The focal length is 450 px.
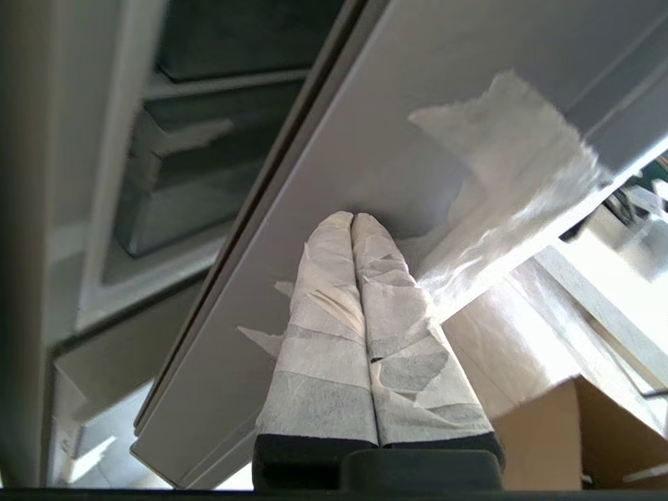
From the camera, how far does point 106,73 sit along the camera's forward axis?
0.751 ft

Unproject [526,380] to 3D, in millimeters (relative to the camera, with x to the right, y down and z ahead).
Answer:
(738, 500, 1766)

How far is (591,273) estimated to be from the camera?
2.336 feet

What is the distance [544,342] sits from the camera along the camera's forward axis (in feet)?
6.367

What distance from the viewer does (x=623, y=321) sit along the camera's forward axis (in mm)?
684

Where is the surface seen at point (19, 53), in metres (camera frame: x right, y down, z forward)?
(-0.154, -0.097, 0.214)

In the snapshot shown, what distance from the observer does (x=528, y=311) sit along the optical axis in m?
2.013

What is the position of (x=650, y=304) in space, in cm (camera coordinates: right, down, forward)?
(50.8, 8.7, 74.6)

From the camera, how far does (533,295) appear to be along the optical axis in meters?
2.091

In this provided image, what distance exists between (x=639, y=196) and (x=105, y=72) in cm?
92.7

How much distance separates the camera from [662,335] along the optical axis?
2.296 ft

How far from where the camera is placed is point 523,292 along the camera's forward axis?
6.812ft

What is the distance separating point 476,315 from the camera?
1.866 m
